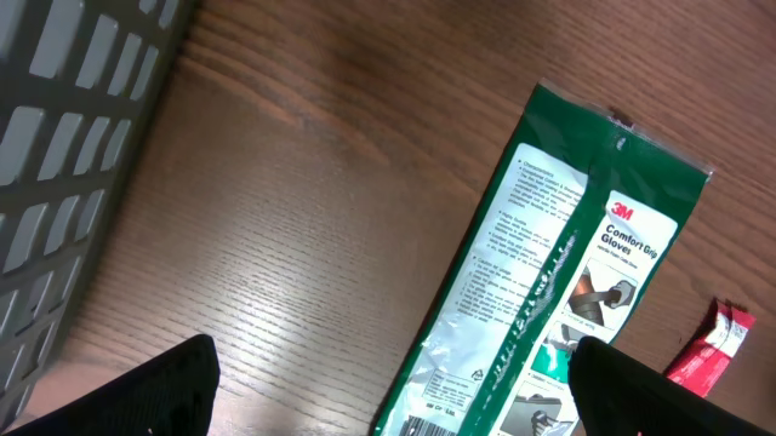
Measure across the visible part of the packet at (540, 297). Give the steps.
True size ≈ 12.6 cm
Opposite edges: (456, 255), (615, 335)
Size in pixels = √((615 - 456)² + (335 - 255)²) = 178 px
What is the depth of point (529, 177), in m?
0.252
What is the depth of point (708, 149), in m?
0.275
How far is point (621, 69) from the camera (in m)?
0.260
